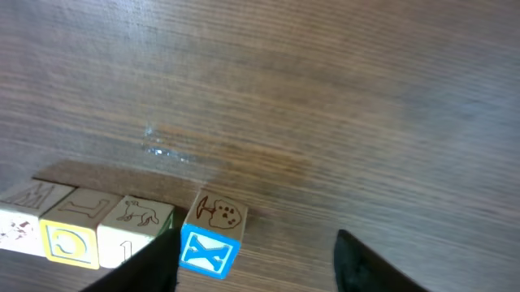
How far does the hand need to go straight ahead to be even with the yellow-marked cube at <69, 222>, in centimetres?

Roughly 3.2cm.

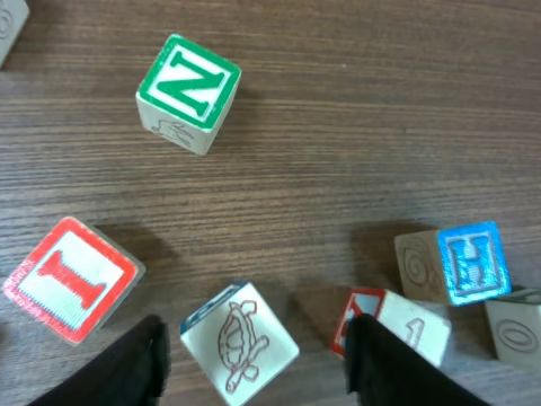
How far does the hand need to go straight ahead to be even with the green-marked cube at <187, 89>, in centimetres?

Roughly 6.8cm.

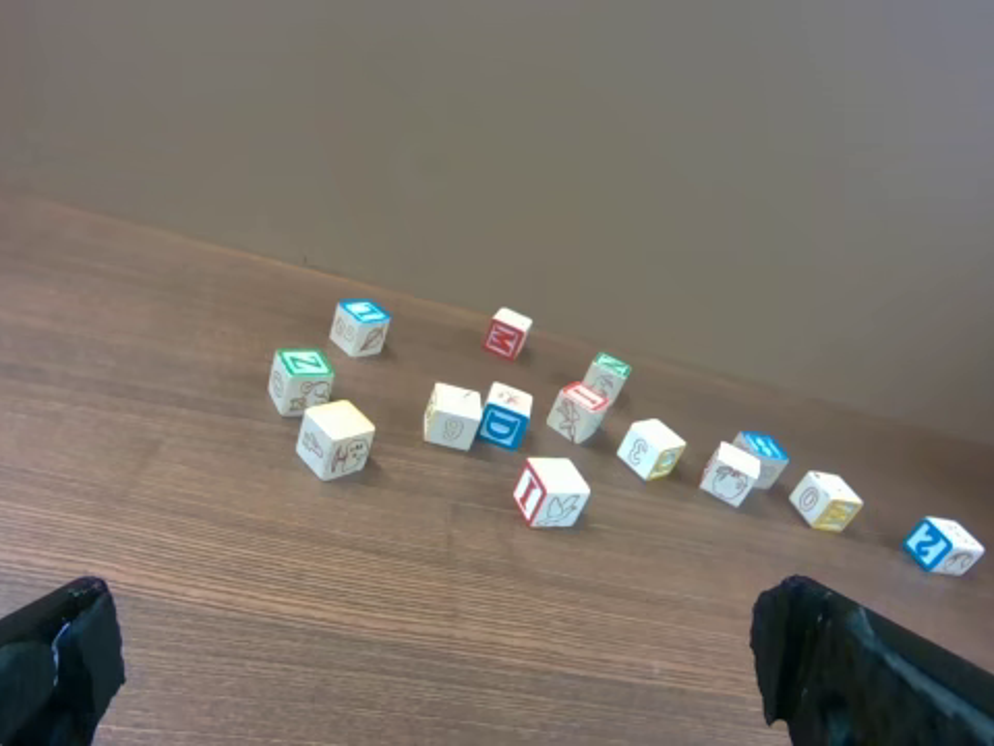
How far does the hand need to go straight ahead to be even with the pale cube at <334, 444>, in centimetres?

Roughly 24.0cm.

